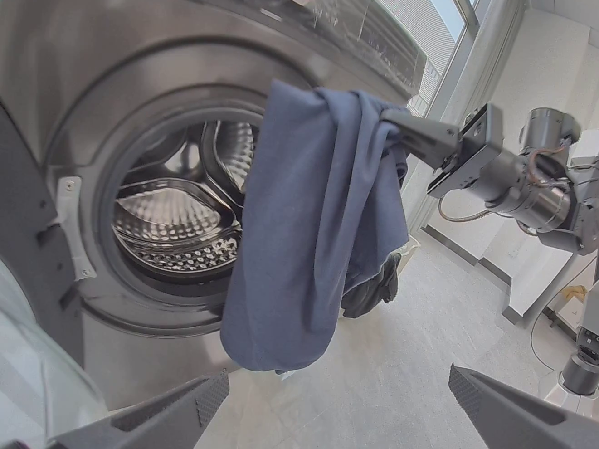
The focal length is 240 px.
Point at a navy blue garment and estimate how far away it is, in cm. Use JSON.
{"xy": [323, 220], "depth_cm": 18.3}
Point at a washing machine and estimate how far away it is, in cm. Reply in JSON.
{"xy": [136, 172], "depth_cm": 39.6}
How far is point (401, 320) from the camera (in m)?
1.061
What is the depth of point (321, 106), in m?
0.169
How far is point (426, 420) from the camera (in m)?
0.643
